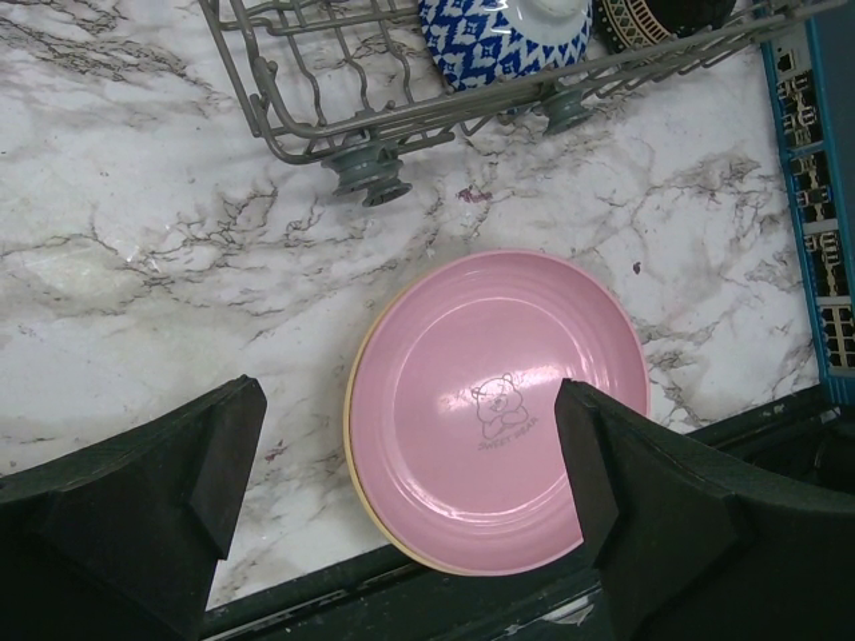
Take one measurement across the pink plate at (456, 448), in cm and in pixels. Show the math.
True span: about 19.9 cm
Edges: (416, 557), (565, 261)
Span in pixels = sqrt((565 - 416)^2 + (557 - 261)^2) = 331 px
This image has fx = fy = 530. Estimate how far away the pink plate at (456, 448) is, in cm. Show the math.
Distance = focal length * true span / span in pixels = 530 * 19.9 / 331 = 31.9 cm
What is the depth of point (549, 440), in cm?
35.3
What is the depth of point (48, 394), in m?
0.259
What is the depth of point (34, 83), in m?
0.257
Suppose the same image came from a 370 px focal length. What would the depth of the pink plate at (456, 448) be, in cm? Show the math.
Distance = focal length * true span / span in pixels = 370 * 19.9 / 331 = 22.2 cm
